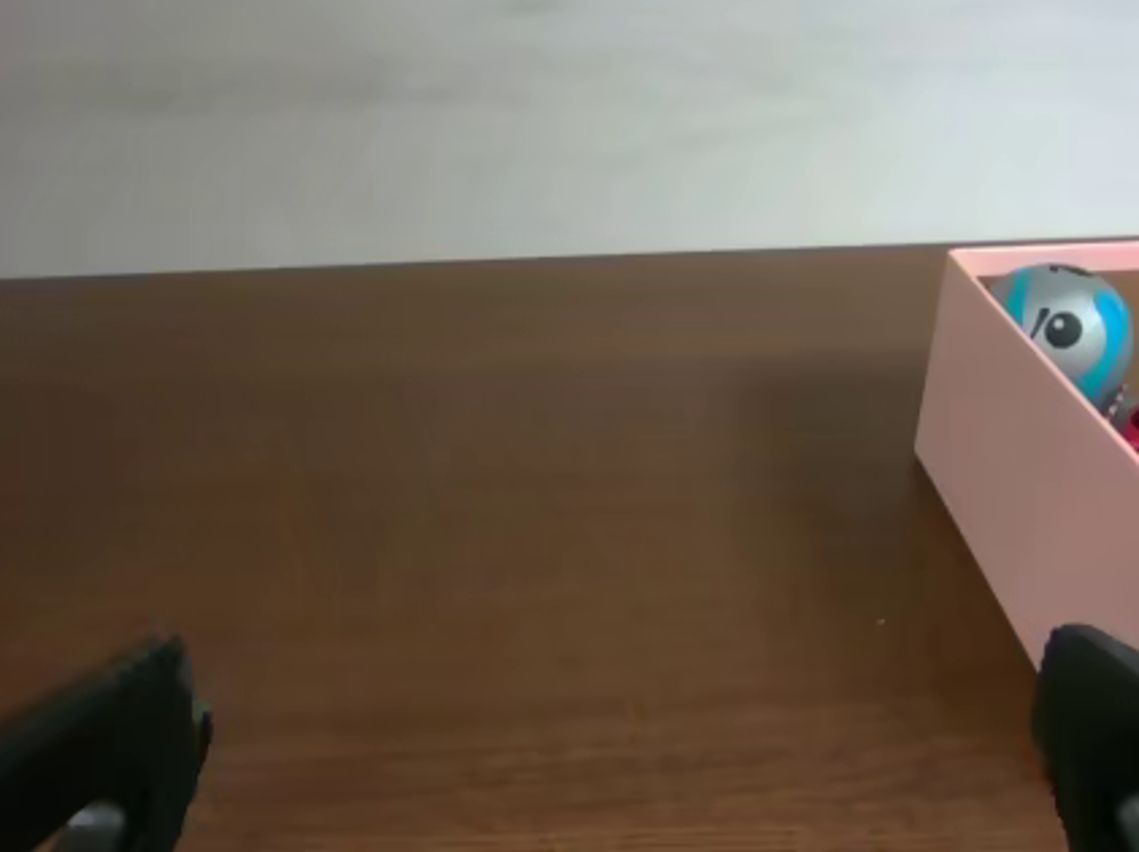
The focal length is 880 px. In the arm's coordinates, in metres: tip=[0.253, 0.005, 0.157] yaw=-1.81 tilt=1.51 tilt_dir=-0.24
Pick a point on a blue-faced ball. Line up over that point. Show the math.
Blue-faced ball: pixel (1067, 309)
Where the gripper would land: below the image
Offset right in the image ≈ 0.159 m
Offset up in the image ≈ 0.224 m
Image right, in the arm's axes = (cos(yaw), sin(yaw)) = (cos(-1.81), sin(-1.81)) = (-0.237, -0.972)
Image up, in the arm's axes = (-sin(yaw), cos(yaw)) = (0.972, -0.237)
Move = offset right · image right + offset up · image up = 0.159 · (-0.237, -0.972) + 0.224 · (0.972, -0.237) = (0.180, -0.208) m
Target = tip + move = (0.253, 0.005) + (0.180, -0.208) = (0.433, -0.203) m
Distance to move = √(0.180² + (-0.208)²) = 0.275 m
Lined up before moving (within 0.02 m)? 0.275 ≥ 0.02, so no
